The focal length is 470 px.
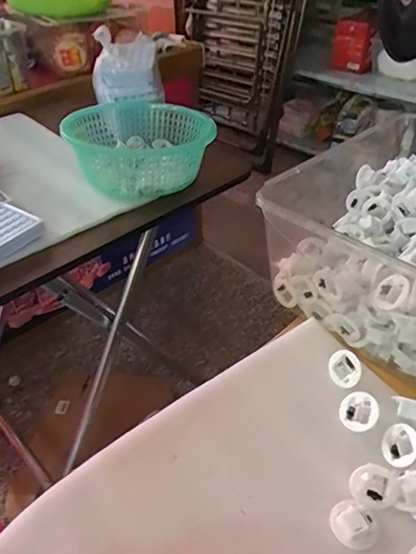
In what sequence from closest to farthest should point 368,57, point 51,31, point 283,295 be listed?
point 283,295, point 51,31, point 368,57

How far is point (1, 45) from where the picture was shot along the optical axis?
42.21 inches

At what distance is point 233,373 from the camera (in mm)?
423

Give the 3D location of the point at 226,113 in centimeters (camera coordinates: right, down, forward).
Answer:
(9.2, -83.3, 240.6)

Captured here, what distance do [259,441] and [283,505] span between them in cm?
5.2

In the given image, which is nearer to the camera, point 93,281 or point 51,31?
point 51,31

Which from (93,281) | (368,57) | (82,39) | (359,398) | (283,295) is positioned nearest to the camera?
(359,398)

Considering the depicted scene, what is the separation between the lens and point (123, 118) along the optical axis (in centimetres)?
84.9

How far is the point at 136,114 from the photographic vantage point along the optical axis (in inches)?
33.85

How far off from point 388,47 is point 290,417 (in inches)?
48.19

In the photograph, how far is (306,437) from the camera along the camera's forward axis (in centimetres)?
39.6

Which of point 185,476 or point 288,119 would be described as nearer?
point 185,476

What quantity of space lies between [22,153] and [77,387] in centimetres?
69.6

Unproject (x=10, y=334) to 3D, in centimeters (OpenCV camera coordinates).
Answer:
(-61.8, 18.2, 145.2)

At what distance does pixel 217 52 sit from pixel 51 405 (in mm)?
1774

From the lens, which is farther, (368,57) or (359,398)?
(368,57)

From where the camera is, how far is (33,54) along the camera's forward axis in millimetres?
1233

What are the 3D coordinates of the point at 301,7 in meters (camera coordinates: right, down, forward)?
(0.382, -1.105, 1.952)

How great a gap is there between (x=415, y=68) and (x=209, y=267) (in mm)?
1126

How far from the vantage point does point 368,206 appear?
0.555 metres

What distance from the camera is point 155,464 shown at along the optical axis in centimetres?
36.3

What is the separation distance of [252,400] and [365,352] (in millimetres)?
138

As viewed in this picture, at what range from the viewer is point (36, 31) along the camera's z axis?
3.981 feet
